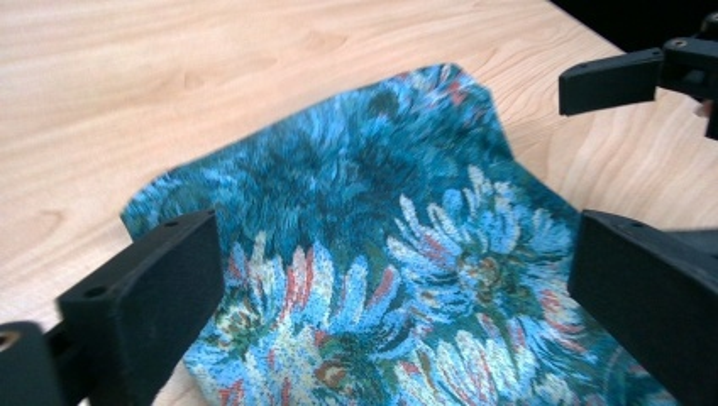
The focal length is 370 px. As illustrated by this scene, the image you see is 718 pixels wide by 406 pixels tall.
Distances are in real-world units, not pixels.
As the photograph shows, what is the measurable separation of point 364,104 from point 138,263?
0.157m

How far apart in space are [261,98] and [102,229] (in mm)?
115

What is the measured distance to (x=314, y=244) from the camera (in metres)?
0.168

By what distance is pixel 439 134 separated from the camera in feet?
0.638

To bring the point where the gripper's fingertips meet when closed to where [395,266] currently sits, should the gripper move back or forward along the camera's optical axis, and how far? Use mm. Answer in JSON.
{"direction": "forward", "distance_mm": 60}

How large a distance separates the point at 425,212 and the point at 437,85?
7.3 centimetres

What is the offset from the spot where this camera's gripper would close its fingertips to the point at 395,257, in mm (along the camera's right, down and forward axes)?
(8, 19, 62)

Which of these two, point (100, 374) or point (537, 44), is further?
point (537, 44)

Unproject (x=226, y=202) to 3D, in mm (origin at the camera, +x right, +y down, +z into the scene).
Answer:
(-52, -1, 143)

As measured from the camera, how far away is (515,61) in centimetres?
33.1

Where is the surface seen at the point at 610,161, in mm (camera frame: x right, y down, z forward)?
(191, -32, 278)

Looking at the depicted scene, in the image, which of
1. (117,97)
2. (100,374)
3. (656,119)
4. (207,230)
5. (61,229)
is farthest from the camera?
(656,119)

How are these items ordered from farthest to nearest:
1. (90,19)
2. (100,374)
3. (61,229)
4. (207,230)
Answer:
(90,19), (61,229), (207,230), (100,374)

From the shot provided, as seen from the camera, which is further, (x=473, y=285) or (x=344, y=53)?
(x=344, y=53)

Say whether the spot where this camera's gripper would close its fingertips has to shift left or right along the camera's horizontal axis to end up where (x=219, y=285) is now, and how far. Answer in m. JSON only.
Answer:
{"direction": "left", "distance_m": 0.043}

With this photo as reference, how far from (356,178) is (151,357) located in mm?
139

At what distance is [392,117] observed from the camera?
8.17 inches

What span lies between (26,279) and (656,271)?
0.200 metres

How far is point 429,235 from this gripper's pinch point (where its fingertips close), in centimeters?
7.9

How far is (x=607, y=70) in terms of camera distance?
16.5 cm

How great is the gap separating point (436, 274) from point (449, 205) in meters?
0.040

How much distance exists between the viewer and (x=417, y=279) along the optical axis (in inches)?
6.80

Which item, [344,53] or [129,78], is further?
[344,53]

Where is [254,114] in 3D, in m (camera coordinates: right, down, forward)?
(-0.063, -0.054, 0.220)

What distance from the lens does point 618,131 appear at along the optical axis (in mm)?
306

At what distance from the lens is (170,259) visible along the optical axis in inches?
2.77

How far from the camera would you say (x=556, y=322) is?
6.78 inches
